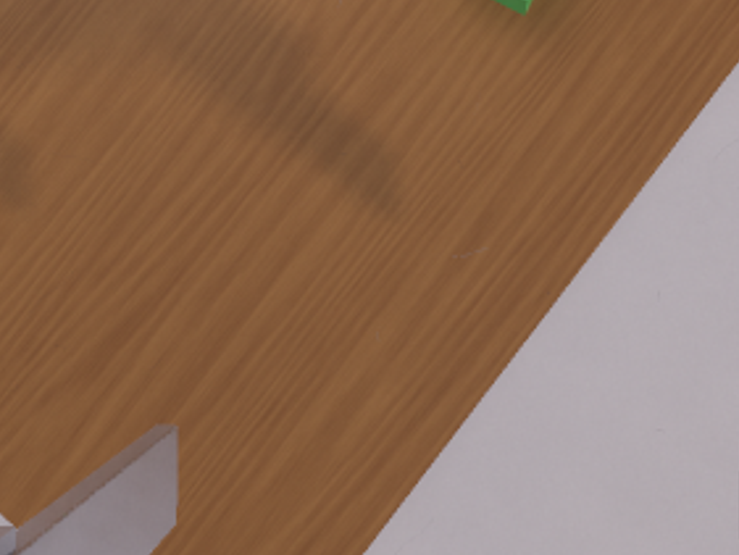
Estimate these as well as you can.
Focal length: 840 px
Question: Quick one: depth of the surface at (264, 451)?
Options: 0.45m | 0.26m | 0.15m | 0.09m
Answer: 0.26m

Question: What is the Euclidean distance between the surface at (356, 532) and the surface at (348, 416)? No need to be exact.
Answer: 0.03m.

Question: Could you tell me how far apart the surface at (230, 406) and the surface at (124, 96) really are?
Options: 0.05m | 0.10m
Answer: 0.10m

